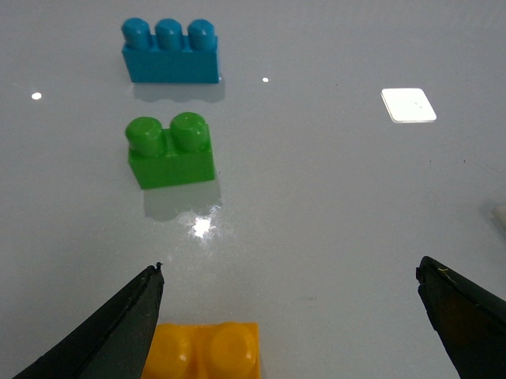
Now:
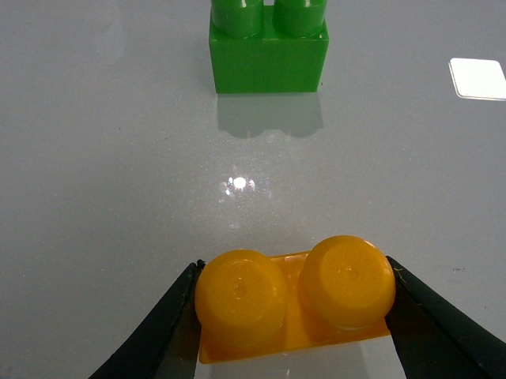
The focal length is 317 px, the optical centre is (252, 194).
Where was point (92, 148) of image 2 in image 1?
[47, 242]
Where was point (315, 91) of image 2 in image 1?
[213, 179]
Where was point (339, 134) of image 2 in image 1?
[232, 210]
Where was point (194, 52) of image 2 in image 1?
[124, 155]
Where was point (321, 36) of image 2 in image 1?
[207, 149]
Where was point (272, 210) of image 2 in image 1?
[184, 273]
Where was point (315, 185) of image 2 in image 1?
[215, 250]
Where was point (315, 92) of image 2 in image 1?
[214, 180]
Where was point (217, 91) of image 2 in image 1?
[142, 188]
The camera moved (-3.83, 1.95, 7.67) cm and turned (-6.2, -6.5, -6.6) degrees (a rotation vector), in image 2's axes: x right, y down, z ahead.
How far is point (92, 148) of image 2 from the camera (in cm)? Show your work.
Match in image 1: (47, 242)
Lens distortion: small
Corrected for the turn = (47, 242) rotated by (6.2, 6.5, 6.6) degrees = (94, 185)
Shift in y = 185 − 148 = 37 px
Pixels from centre = 185 − 194 = -9 px
Depth = (focal length × move down − pixels from centre × move ahead) / shift = (317 × 1.95 − (-9) × 7.67) / 37 = (618.15 − (-69.03)) / 37 = 687.18 / 37 = 18.6 cm
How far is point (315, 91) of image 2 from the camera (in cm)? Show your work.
Match in image 1: (213, 179)
Lens distortion: small
Corrected for the turn = (213, 179) rotated by (6.2, 6.5, 6.6) degrees = (253, 142)
Shift in x = 253 − 315 = -62 px
Pixels from centre = 253 − 252 = 1 px
Depth = (focal length × move right − pixels from centre × move ahead) / shift = (317 × (-3.83) − 1 × 7.67) / (-62) = (-1214.11 − 7.67) / (-62) = -1221.78 / (-62) = 19.7 cm
